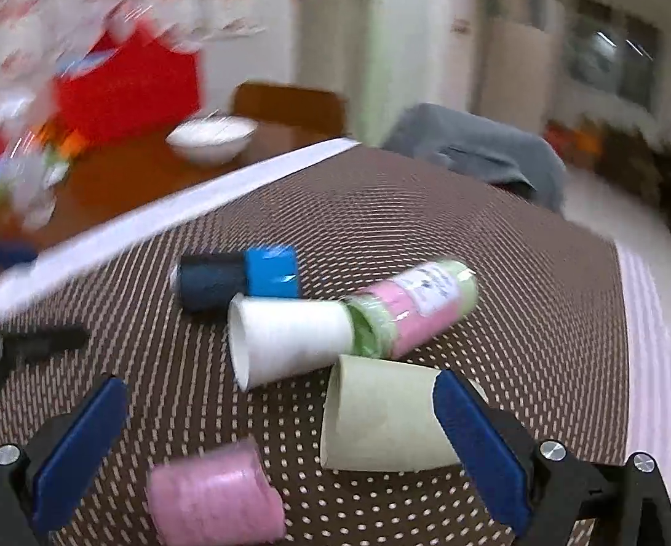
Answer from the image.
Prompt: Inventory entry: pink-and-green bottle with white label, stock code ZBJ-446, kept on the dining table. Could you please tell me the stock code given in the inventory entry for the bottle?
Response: The stock code for the bottle is ZBJ-446.

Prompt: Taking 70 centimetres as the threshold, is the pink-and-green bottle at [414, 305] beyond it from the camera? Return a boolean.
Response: False

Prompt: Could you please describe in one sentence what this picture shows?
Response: A gripper with blue pads reaches over a table with a dark, dotted covering, where several cups and cylindrical containers lie on their sides, with a red object, a white bowl and a chair draped in grey fabric in the blurry background.

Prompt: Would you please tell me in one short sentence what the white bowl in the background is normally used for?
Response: A bowl is normally used for holding or serving food.

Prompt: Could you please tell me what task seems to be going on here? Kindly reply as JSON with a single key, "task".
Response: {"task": "a gripper is reaching towards cups and containers lying on a table, apparently to pick one up"}

